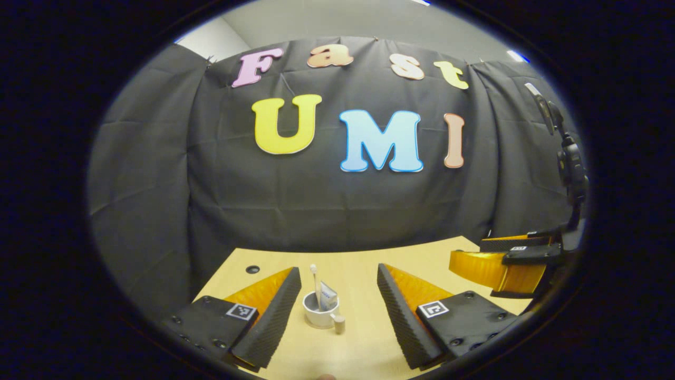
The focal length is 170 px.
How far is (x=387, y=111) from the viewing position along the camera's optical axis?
0.746 metres

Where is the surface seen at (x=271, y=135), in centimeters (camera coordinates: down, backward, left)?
(-32.1, -74.9, 32.4)

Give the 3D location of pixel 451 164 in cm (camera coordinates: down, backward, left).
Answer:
(-17.7, -75.8, -62.3)

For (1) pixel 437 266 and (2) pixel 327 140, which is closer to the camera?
(1) pixel 437 266

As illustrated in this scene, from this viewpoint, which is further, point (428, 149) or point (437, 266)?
point (428, 149)

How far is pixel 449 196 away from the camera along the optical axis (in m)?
0.783

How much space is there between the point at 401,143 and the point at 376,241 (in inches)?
22.22

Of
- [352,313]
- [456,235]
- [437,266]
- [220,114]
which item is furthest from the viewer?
[456,235]

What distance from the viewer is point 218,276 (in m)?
0.419

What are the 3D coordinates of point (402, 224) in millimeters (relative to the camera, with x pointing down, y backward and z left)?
(181, -798, -328)

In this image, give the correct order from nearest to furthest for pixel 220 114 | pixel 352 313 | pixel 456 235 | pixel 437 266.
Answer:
1. pixel 352 313
2. pixel 437 266
3. pixel 220 114
4. pixel 456 235

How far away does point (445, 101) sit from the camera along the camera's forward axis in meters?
0.724

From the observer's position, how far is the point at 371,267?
0.556 m

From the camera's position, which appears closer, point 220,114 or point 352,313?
point 352,313

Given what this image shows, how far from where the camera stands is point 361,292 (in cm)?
42.4

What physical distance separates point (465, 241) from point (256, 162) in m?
1.163

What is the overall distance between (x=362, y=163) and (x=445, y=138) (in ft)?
1.684

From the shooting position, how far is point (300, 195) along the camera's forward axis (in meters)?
0.781

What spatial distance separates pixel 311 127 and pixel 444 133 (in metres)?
0.718

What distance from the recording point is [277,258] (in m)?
0.610

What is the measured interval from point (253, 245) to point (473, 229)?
1352 millimetres

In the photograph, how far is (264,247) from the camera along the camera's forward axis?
2.618 ft

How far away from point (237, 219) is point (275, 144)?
485mm
